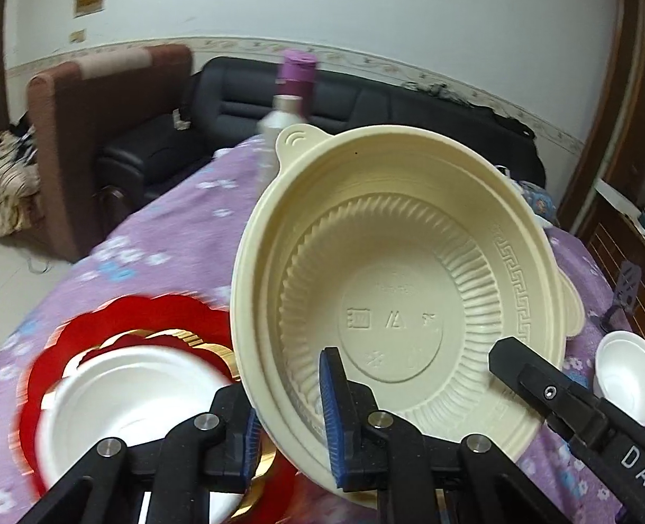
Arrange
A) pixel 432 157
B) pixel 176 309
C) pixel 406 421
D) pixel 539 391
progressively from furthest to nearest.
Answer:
pixel 176 309 → pixel 432 157 → pixel 539 391 → pixel 406 421

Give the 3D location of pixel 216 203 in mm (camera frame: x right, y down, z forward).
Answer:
(-149, -84, 440)

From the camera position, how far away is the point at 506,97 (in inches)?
55.40

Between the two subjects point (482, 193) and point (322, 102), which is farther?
point (322, 102)

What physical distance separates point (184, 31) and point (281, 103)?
1.709 metres

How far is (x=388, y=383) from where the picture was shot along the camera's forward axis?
0.450ft

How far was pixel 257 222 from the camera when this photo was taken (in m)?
0.098

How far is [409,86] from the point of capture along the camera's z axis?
1.499 metres

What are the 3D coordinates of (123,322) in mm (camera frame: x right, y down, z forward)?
(-155, 47, 218)

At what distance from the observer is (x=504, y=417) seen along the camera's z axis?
0.383 ft

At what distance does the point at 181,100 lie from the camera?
1.493 metres

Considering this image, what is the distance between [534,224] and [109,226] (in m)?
1.569

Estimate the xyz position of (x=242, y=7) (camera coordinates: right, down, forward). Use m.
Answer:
(-0.391, -1.398, 1.340)

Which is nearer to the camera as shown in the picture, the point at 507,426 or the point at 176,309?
the point at 507,426

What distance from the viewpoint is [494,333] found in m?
0.145

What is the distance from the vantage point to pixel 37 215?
1044mm

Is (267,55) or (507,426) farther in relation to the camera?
(267,55)

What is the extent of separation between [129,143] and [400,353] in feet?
4.615

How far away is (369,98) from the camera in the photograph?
1371 millimetres

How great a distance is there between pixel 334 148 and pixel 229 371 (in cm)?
17.7

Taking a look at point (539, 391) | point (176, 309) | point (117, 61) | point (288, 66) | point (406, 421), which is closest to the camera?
point (406, 421)

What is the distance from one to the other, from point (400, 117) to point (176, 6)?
1.450 meters

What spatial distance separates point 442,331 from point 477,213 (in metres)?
0.060
